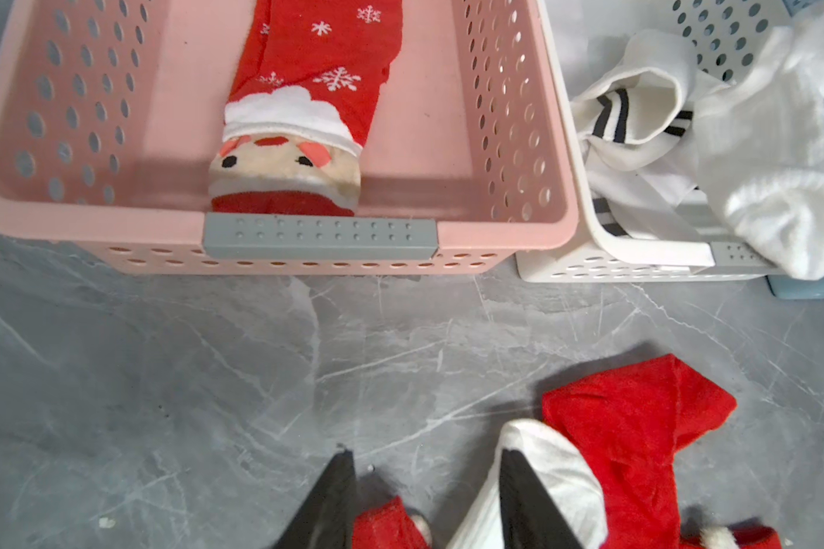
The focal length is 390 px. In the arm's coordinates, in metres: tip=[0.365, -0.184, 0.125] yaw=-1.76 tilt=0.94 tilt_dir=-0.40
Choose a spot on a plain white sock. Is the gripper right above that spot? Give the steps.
Plain white sock: pixel (772, 150)
Spot straight below the gripper: (373, 457)
Gap right in the picture ≈ 0.179 m
Gap up in the picture ≈ 0.130 m
Picture right, in the arm's axes = (cos(yaw), sin(yaw)) = (cos(-1.76), sin(-1.76)) = (-0.188, -0.982)
Picture up, in the arm's axes = (-sin(yaw), cos(yaw)) = (0.982, -0.188)
Move = gap right · picture right + gap up · picture up = 0.179 · (-0.188, -0.982) + 0.130 · (0.982, -0.188) = (0.094, -0.200) m
Target = tip + move = (0.365, -0.184) + (0.094, -0.200) = (0.459, -0.384) m
Distance to move = √(0.094² + (-0.200)²) = 0.221 m
Lined up (within 0.02 m)? 0.221 ≥ 0.02, so no
